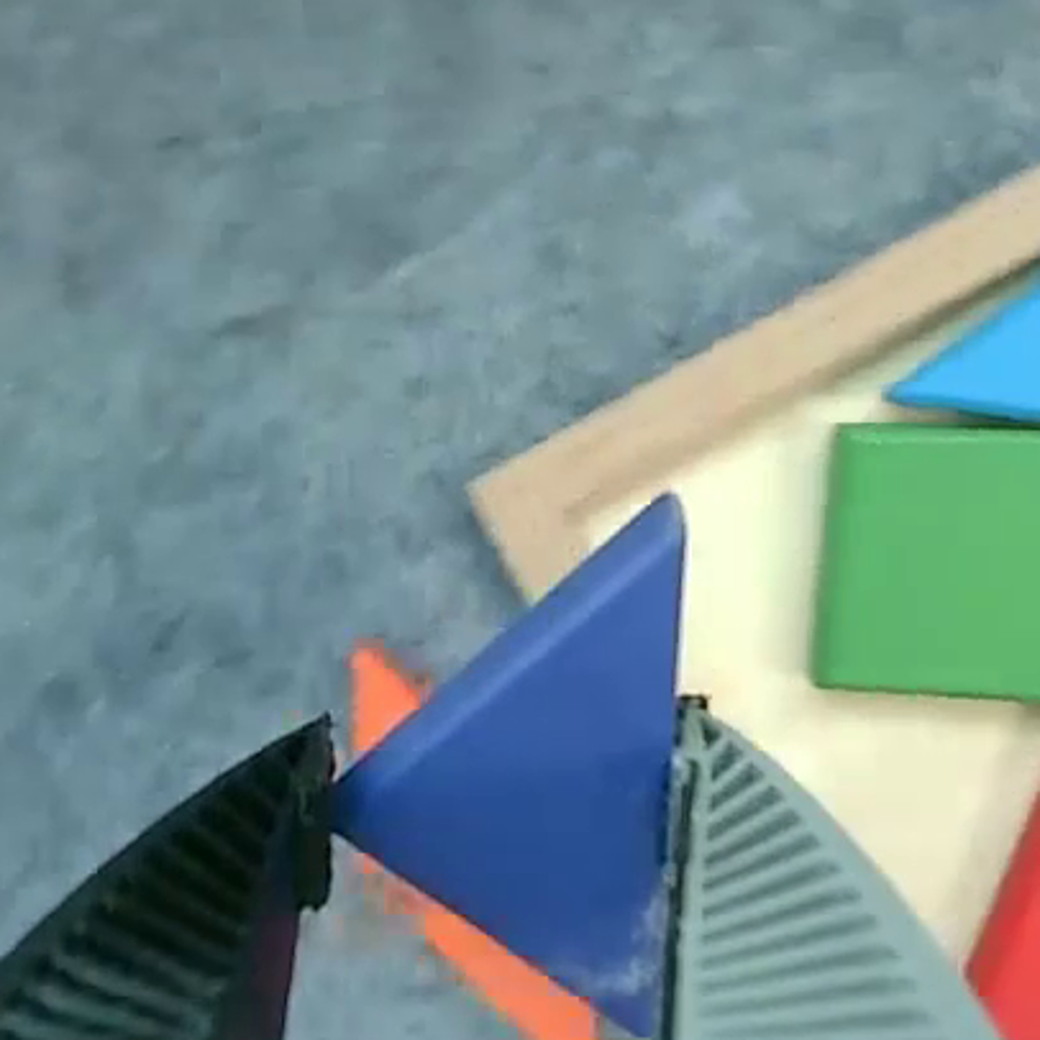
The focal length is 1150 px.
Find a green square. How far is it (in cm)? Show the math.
Location: (969, 536)
Opposite edges: (962, 696), (980, 427)
Apparent span = sqrt((980 - 962)**2 + (696 - 427)**2) = 270 px
True span ~ 3.5 cm
Distance from the camera = focal length * true span / apparent span = 1150 * 3.5 / 270 = 14.9 cm
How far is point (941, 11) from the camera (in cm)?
15.0
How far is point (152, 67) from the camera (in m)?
0.167
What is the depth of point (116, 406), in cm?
17.6
